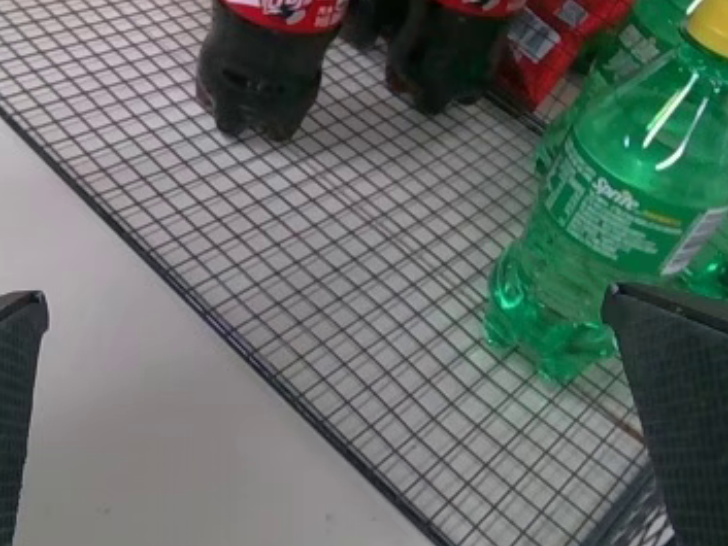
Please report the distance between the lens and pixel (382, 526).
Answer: 26.4 centimeters
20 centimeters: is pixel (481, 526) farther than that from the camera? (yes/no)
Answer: yes
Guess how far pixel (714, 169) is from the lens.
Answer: 28.3 centimeters
